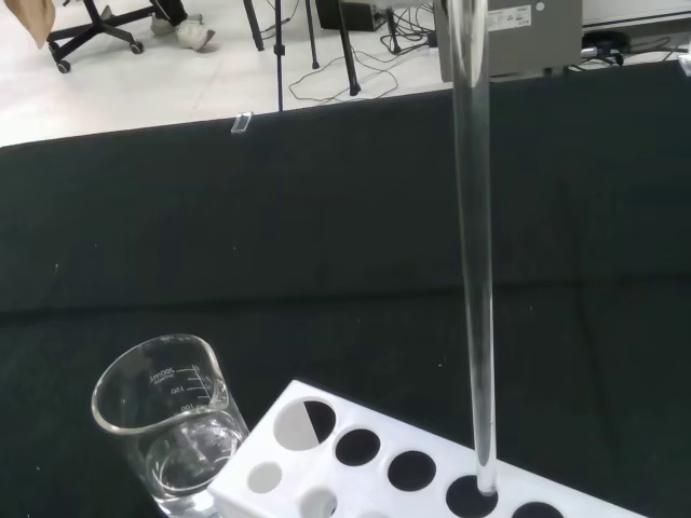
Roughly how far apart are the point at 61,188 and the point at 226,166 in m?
0.200

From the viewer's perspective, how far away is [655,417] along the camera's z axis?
1.294ft

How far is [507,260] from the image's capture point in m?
0.525

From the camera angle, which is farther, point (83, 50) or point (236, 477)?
point (83, 50)

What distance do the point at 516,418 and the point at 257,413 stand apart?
0.565 ft

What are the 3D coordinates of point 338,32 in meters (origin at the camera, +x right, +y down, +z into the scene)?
(-0.049, -1.076, 3.133)

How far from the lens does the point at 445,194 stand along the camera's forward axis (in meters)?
0.613

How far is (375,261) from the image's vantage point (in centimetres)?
55.6

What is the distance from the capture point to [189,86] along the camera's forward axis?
2.962m

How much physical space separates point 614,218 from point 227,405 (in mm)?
358

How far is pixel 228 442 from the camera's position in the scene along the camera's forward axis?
37.0 centimetres

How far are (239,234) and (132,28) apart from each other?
11.784ft

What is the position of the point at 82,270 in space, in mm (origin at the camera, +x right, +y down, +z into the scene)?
(-252, 10, 629)

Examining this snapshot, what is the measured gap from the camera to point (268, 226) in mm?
628

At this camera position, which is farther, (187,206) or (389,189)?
(187,206)

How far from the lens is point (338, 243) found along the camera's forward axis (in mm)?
586

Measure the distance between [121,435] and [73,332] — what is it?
0.827 feet

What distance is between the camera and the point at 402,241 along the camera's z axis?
1.873 ft

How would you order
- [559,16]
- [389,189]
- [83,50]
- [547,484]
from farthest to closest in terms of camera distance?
[83,50]
[559,16]
[389,189]
[547,484]

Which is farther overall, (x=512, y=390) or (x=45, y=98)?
(x=45, y=98)

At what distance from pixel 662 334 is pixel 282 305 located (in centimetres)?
27.8

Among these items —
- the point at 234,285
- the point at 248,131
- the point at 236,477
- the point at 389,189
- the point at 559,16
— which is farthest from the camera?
the point at 559,16

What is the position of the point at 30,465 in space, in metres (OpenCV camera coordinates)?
(-0.218, 0.141, 0.457)
